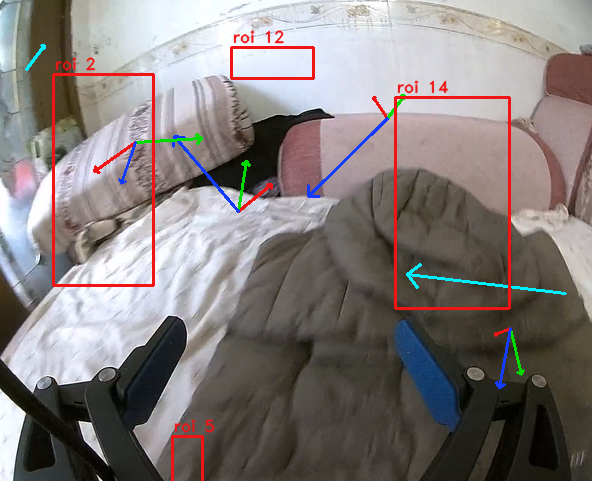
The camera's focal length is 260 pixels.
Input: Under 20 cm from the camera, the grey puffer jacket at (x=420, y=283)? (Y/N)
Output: N.
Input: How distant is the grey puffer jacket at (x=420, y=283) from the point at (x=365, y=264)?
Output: 6.1 cm.
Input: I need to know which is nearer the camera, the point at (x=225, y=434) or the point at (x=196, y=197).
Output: The point at (x=225, y=434).
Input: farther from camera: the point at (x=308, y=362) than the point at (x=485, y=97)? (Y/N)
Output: N.
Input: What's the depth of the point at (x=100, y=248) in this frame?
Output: 52.7 cm.
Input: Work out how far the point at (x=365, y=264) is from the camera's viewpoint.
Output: 25.9 cm.
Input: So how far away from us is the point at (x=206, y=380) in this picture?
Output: 22.0 cm.
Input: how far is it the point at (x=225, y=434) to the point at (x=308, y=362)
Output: 10.6 cm.
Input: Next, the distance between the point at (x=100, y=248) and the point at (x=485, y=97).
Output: 125.5 cm.
